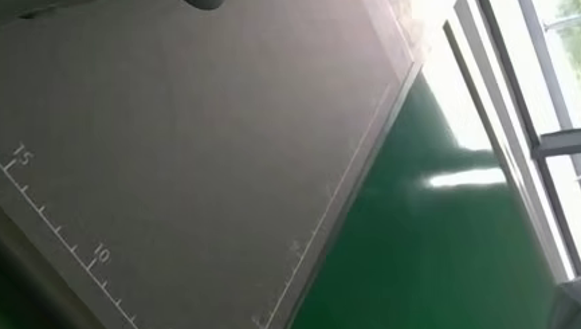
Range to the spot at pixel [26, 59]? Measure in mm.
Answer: It's 212 mm away.
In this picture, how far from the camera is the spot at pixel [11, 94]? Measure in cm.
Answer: About 20.5 cm.
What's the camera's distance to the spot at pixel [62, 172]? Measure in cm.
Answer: Somewhere near 21.8 cm.
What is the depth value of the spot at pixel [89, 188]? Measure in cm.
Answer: Estimated at 22.7 cm.
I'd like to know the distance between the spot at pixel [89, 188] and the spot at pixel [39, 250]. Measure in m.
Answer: About 0.030 m, straight-line.
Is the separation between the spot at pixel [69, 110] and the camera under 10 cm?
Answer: Nope
